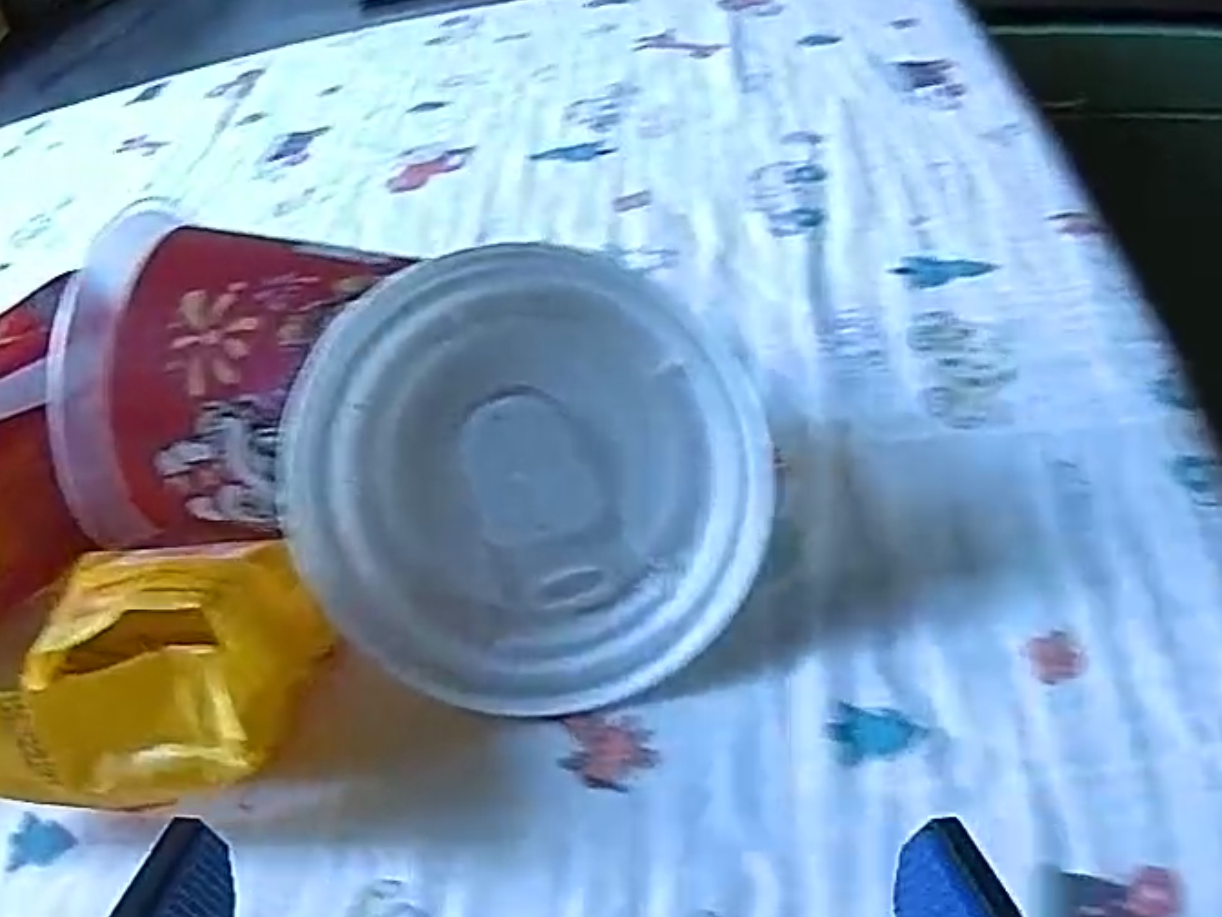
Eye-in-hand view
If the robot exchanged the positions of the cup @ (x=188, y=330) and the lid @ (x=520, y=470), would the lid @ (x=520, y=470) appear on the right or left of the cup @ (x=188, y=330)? left
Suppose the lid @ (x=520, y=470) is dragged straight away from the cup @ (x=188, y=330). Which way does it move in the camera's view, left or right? right
